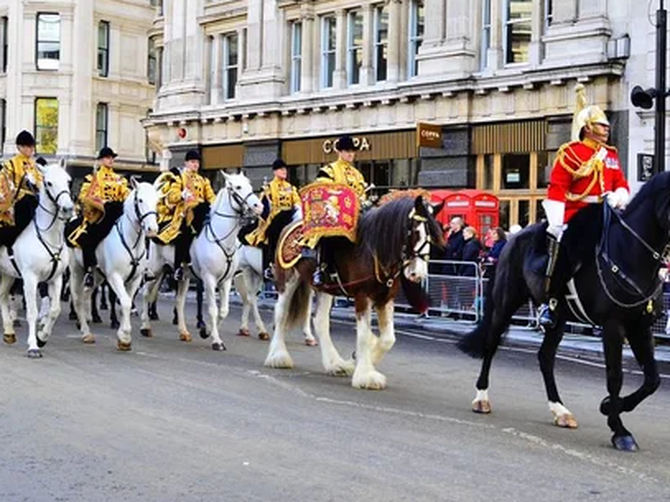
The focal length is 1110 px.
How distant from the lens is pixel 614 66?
26886 mm

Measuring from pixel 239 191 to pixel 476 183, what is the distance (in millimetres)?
16458

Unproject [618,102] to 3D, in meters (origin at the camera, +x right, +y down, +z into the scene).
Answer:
(6.96, -3.64, 27.08)

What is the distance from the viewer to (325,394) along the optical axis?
1119cm

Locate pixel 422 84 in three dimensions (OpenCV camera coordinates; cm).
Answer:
(254, -484, 3215)

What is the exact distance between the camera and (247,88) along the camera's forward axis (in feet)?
128

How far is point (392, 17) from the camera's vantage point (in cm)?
3401

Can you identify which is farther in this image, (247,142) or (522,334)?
(247,142)

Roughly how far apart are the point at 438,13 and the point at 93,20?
89.6 ft

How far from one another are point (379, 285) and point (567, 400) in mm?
2300

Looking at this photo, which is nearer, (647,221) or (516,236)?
(647,221)

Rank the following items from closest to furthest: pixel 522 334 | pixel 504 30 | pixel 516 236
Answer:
pixel 516 236 < pixel 522 334 < pixel 504 30

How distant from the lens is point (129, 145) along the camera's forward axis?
185 feet

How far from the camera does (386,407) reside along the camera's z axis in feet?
34.1

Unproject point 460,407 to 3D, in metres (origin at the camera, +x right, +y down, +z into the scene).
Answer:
(1.20, 1.50, 10.63)

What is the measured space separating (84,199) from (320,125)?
822 inches

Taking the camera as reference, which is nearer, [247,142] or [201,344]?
[201,344]

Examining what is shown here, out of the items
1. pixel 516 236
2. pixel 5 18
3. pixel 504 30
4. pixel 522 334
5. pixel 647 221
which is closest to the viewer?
pixel 647 221

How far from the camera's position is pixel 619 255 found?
8.89 m

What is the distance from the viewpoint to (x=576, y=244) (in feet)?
30.6

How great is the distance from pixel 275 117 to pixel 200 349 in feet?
77.1

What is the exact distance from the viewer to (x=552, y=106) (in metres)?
28.7

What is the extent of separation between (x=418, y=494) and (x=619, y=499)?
1247 mm
